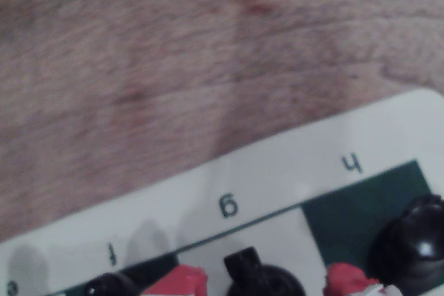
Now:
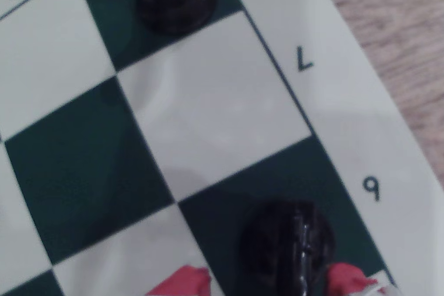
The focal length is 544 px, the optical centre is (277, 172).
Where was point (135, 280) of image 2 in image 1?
out of view
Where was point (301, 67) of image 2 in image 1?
out of view
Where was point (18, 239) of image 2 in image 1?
out of view
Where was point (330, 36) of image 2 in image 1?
out of view
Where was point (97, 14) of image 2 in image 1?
[328, 262]
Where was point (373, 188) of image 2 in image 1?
out of view
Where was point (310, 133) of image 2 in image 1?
out of view
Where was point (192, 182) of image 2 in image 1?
out of view
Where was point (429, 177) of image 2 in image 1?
out of view
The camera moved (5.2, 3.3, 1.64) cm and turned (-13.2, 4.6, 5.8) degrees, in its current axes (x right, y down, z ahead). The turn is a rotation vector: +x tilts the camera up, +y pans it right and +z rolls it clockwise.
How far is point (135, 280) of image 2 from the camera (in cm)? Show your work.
Same point in image 1: out of view, so can't triangulate
Depth by eye ~ 12.6 cm
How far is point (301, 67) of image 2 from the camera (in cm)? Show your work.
Same point in image 1: out of view, so can't triangulate
Depth by eye ~ 13.3 cm
